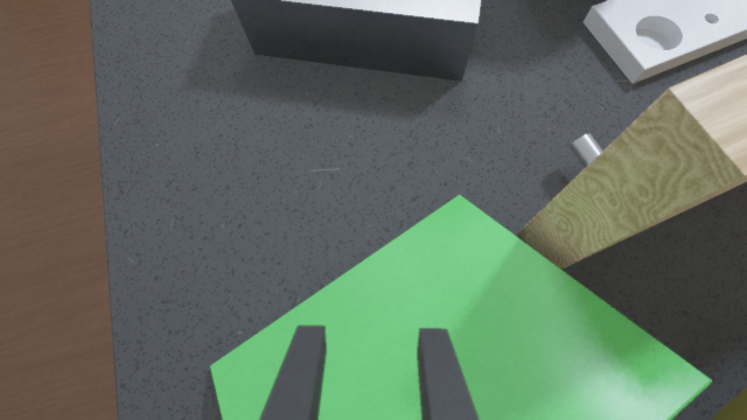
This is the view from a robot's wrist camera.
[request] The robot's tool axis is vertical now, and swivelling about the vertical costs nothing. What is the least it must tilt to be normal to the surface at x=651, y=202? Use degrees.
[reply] 90 degrees
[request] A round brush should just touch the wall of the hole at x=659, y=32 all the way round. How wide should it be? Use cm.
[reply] 2.6 centimetres
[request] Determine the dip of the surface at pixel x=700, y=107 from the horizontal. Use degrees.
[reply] 0 degrees
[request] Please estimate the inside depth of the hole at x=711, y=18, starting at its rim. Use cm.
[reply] 0.4 centimetres
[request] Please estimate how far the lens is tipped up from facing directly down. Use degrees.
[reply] 20 degrees
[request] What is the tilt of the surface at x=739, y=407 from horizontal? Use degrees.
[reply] 90 degrees
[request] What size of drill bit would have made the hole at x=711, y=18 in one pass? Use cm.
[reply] 0.8 centimetres
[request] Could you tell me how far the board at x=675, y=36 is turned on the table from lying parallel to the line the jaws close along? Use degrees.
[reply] 24 degrees
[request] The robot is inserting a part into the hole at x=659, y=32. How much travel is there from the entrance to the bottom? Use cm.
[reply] 1.0 centimetres
